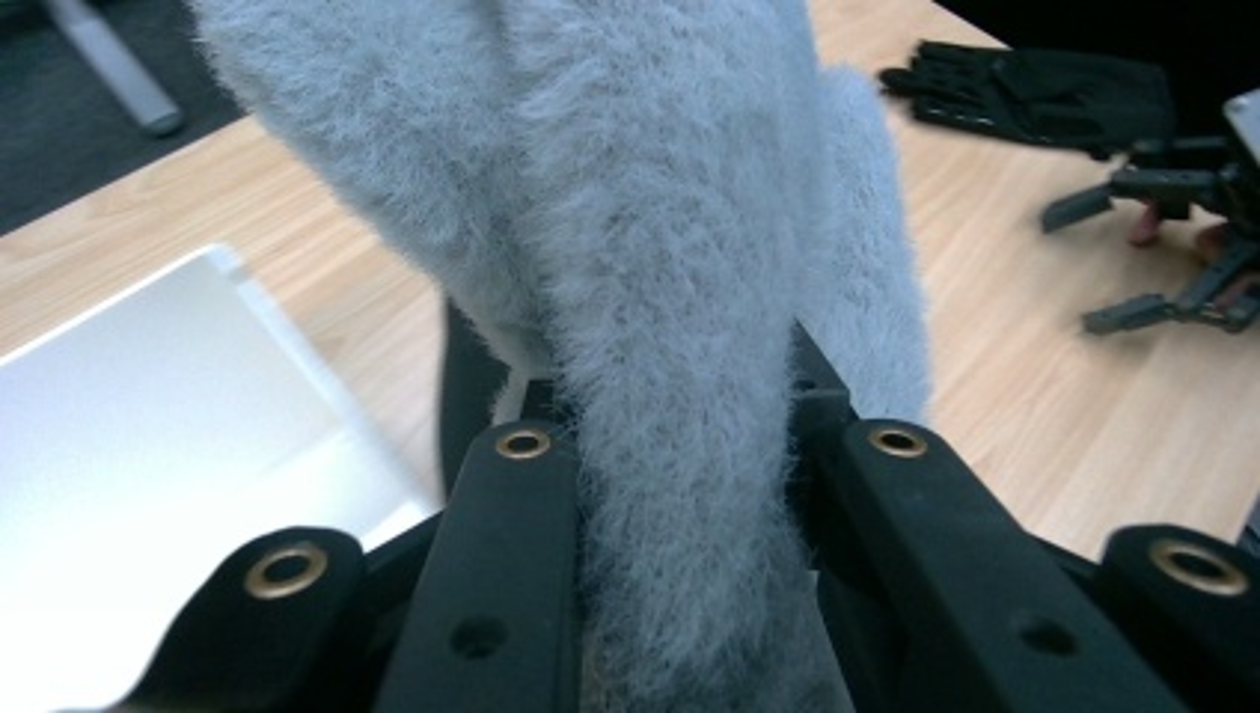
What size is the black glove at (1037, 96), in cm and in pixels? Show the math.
True span ≈ 21.6 cm
Endpoints: (880, 74), (1172, 116)
Span in the image = √((1172 − 880)² + (116 − 74)²) = 295 px
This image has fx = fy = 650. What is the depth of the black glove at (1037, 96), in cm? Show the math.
Depth = focal length × true span / span in the image = 650 × 21.6 / 295 = 47.6 cm
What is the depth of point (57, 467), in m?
0.224
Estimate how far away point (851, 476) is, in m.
0.073
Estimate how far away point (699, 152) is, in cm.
8.2
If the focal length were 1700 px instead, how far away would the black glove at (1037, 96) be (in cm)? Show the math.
Depth = focal length × true span / span in the image = 1700 × 21.6 / 295 = 124.5 cm
